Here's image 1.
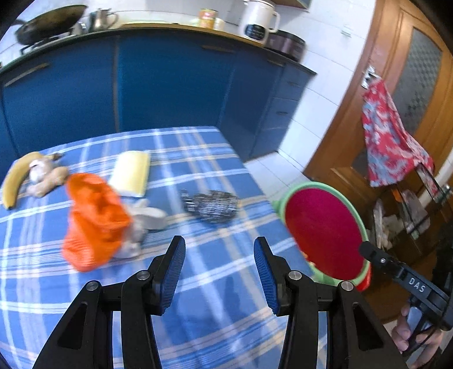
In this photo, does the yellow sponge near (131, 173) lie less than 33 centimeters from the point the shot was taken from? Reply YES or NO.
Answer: YES
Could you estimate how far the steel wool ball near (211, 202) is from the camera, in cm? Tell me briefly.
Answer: 21.4 centimeters.
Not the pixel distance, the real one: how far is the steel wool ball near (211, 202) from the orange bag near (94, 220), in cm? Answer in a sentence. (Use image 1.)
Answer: That's roughly 13.3 centimeters.
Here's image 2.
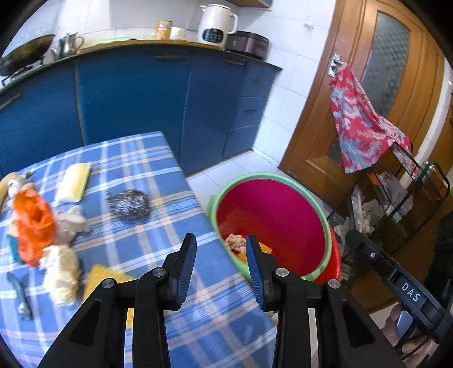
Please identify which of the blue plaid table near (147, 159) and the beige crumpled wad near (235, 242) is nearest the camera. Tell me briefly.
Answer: The blue plaid table.
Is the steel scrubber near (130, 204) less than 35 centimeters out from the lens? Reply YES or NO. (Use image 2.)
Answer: YES
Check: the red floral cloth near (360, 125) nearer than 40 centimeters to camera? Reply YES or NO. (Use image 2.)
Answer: NO
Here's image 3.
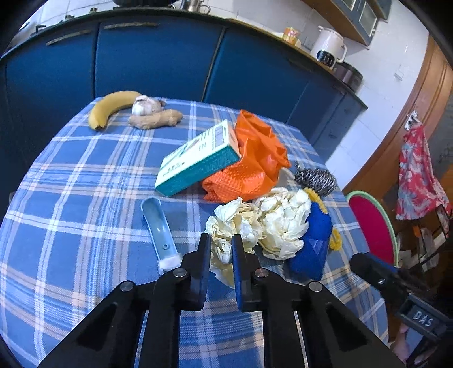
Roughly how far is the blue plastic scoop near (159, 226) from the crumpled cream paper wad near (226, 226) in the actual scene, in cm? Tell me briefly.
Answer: Just about 6.7 centimeters.
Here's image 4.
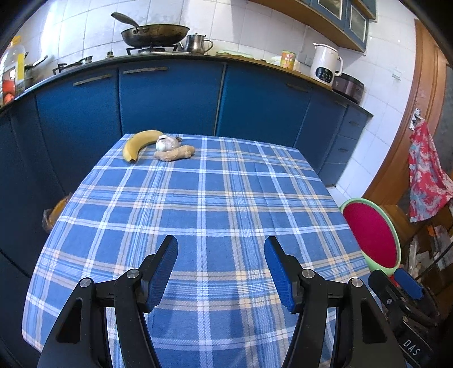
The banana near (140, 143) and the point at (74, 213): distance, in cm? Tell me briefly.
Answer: Looks like 22.6 centimeters.
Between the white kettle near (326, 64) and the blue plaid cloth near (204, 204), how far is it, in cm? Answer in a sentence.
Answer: They're about 110.4 centimeters apart.
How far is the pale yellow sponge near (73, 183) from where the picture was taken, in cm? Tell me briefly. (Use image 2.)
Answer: About 21.7 centimeters from the camera.
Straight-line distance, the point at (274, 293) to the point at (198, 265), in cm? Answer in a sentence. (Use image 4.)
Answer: The distance is about 10.1 centimeters.
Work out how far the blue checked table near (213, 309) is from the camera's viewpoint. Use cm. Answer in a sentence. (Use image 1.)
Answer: I'd estimate 15.5 centimeters.
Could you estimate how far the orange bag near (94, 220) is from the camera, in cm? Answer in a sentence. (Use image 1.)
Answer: The depth is 11.5 centimeters.
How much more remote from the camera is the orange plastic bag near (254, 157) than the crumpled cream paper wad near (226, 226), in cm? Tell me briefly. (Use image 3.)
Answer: 3.0 centimeters behind.
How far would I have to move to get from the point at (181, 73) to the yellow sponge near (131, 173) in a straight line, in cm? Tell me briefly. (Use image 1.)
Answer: roughly 47.4 centimeters
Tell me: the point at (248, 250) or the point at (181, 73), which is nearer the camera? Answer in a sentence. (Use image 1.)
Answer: The point at (248, 250) is nearer.
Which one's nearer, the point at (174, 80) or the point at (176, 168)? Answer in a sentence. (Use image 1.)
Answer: I'd say the point at (176, 168).
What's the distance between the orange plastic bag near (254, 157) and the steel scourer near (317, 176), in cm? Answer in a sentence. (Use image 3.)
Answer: It's about 14.4 centimeters.
